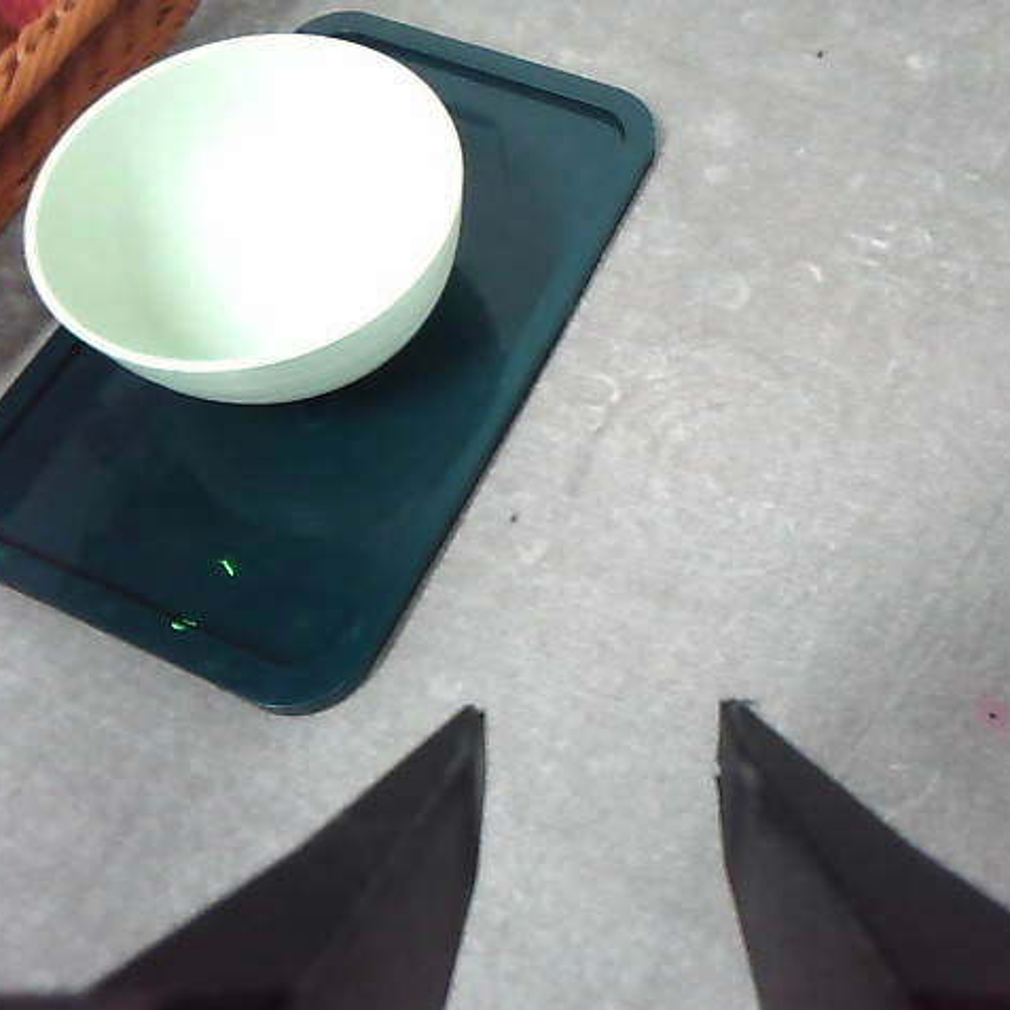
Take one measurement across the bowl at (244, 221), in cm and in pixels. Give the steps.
Actual size: about 12.5 cm
Edge pixels: (26, 218), (458, 218)
Apparent size = 458 - 26 = 432 px
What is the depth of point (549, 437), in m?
0.33
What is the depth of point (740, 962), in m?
0.26
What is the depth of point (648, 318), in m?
0.35
